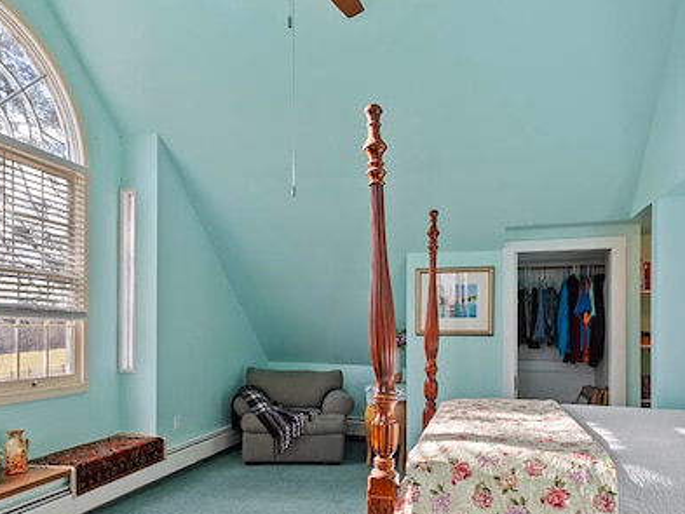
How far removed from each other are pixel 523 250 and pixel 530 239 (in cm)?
11

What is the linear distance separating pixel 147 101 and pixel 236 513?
2.82 metres

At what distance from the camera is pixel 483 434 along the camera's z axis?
185 cm

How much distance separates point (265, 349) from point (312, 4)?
3.37 m

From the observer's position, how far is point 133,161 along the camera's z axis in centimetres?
399

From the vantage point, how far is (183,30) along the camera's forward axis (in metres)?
3.41

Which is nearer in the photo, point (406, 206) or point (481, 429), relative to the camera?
point (481, 429)

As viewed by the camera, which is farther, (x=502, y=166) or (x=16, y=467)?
(x=502, y=166)

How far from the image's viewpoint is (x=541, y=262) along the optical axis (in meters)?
4.89

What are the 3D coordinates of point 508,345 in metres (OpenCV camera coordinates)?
(1.35, 0.73, 4.10)

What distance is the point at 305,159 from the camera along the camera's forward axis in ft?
12.8

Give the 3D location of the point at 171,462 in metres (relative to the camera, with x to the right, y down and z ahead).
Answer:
(-1.28, 1.56, 3.82)

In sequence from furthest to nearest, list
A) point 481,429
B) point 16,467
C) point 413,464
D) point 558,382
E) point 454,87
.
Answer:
point 558,382, point 454,87, point 16,467, point 481,429, point 413,464

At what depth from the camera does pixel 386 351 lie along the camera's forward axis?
1.66 metres

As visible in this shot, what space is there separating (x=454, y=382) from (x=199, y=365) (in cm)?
213

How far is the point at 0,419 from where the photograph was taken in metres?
2.89

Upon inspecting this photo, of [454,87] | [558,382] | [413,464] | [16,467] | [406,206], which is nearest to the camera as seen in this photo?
[413,464]

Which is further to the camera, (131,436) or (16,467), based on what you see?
(131,436)

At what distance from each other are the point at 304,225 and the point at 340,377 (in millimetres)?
1558

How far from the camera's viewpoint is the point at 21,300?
10.1 ft

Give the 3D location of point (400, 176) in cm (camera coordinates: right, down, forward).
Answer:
(44, -58, 394)

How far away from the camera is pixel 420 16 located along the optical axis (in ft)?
10.2

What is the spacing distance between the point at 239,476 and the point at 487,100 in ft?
10.7
